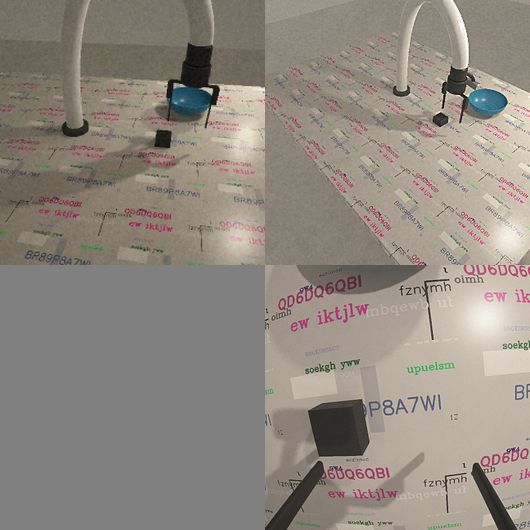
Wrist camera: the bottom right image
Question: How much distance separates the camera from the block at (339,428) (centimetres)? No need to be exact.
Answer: approx. 18cm

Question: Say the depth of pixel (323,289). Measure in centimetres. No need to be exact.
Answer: approx. 19cm

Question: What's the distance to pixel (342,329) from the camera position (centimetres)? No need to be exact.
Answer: approx. 20cm

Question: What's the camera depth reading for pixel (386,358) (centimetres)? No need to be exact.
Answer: approx. 20cm

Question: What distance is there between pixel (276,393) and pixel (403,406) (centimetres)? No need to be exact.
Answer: approx. 16cm

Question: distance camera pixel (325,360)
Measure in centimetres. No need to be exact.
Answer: approx. 21cm

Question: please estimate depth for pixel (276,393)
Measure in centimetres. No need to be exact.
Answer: approx. 22cm

